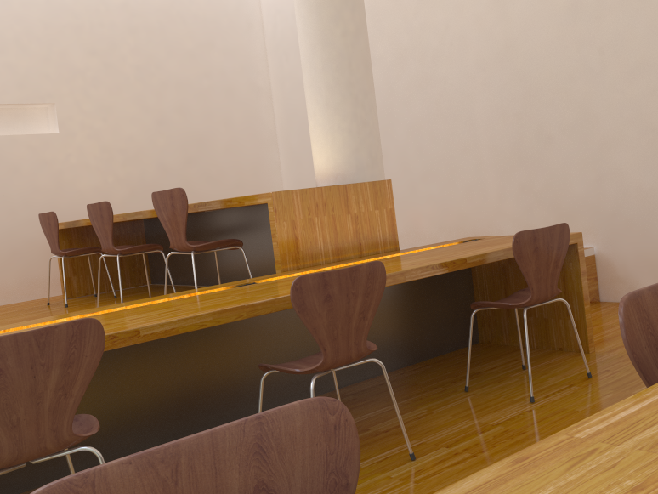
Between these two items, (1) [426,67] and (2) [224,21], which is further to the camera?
(2) [224,21]

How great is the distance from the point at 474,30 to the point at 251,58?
2.87m

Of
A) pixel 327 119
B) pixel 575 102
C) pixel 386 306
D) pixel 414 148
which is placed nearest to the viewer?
pixel 386 306

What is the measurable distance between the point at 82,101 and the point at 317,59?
3.12 meters

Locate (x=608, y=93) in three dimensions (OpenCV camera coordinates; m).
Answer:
(1.83, -1.00, 4.83)

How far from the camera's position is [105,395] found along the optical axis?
3.00 meters

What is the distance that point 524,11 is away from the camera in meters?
5.25

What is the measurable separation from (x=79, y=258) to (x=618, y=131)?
4.19 meters

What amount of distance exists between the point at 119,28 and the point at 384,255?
4.35 meters

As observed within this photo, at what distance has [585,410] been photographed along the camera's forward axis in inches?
113

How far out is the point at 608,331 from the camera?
4.16 metres

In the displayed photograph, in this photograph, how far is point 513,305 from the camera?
3108 mm

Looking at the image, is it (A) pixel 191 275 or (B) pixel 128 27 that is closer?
(A) pixel 191 275

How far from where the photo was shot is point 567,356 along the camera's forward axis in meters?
3.72

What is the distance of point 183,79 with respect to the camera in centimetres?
729

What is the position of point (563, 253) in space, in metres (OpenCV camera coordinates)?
(1.01, 0.03, 3.22)

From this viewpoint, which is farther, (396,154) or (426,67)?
(396,154)

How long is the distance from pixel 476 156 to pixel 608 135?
116 centimetres

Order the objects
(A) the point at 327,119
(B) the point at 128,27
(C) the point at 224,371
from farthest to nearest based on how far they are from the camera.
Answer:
(B) the point at 128,27, (A) the point at 327,119, (C) the point at 224,371

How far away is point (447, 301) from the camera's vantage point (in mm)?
4145

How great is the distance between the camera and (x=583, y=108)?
4.99 metres

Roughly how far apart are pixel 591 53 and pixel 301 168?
11.4 ft

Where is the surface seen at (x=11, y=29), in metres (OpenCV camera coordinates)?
(-2.65, -1.82, 6.36)
